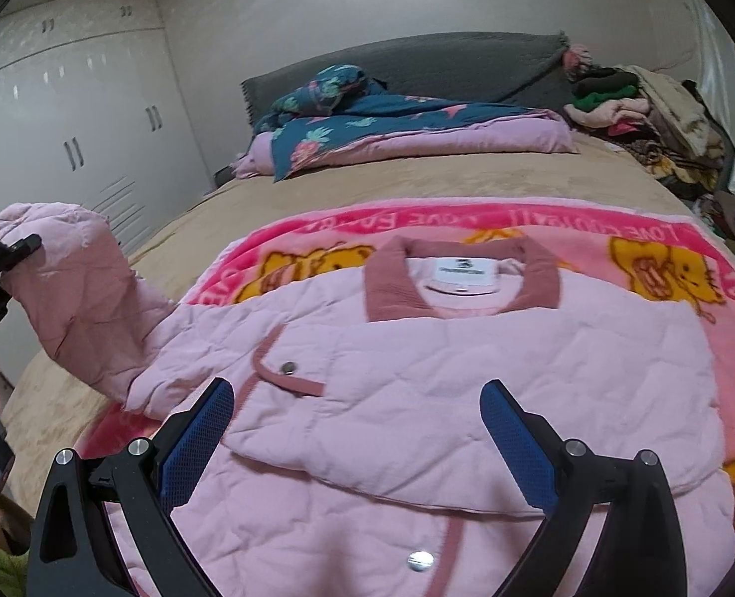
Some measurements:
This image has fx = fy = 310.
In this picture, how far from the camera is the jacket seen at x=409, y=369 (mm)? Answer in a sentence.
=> From the lens, the jacket seen at x=409, y=369 is about 225 millimeters away.
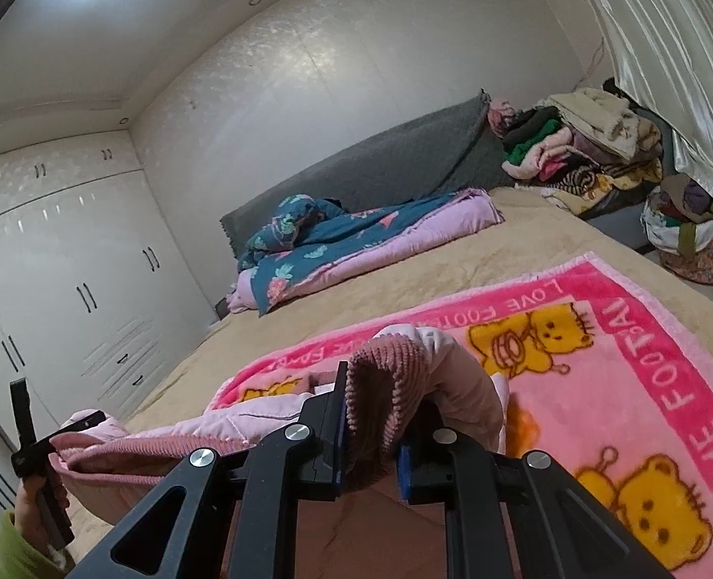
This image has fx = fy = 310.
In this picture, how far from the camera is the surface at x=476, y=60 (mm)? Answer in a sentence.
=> From the lens, the surface at x=476, y=60 is about 1548 millimeters away.
